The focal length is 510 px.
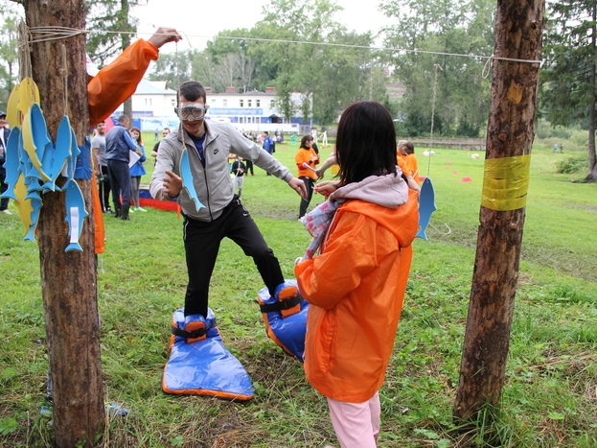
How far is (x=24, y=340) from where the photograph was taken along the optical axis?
145 inches

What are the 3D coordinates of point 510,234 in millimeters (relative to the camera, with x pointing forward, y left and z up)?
(2651, -1103, -55)

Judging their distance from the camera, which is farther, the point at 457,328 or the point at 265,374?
the point at 457,328

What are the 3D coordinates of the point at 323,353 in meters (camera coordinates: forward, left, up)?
(2.22, -0.11, -0.56)

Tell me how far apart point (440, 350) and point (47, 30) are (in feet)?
10.7

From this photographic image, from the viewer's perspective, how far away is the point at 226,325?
4.44 m

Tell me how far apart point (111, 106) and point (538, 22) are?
215 centimetres

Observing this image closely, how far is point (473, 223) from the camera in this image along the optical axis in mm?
10652

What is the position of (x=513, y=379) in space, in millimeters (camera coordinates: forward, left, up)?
(3359, -1416, -1024)

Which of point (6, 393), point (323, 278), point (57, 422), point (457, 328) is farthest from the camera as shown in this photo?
point (457, 328)

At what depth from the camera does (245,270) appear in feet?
20.4

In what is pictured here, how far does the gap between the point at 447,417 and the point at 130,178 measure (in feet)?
27.6

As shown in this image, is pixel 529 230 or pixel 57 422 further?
pixel 529 230

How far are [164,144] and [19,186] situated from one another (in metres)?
1.19

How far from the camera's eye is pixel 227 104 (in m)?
68.3

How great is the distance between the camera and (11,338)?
3.70 metres

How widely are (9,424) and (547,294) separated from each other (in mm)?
4928

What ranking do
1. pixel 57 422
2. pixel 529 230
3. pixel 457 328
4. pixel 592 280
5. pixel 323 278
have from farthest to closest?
1. pixel 529 230
2. pixel 592 280
3. pixel 457 328
4. pixel 57 422
5. pixel 323 278

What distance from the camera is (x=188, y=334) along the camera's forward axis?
12.2 feet

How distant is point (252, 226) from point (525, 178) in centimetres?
198

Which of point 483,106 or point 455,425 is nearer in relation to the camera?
point 455,425

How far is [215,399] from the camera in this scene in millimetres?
3207

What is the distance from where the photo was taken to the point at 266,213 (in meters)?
11.3
